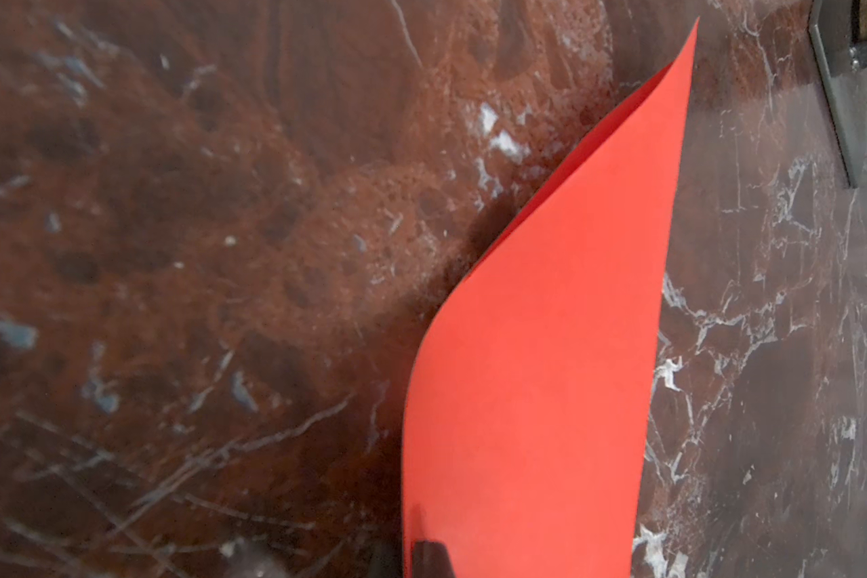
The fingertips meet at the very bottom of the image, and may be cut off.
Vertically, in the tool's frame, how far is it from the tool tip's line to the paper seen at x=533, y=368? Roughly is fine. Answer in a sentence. To line the gripper up with the paper in its own frame, it must move 2cm up.
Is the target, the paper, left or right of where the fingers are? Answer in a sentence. Relative to my fingers, the paper is on my right.
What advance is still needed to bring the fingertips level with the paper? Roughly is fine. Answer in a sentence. The fingertips would come level with the paper after a forward move of 3cm.
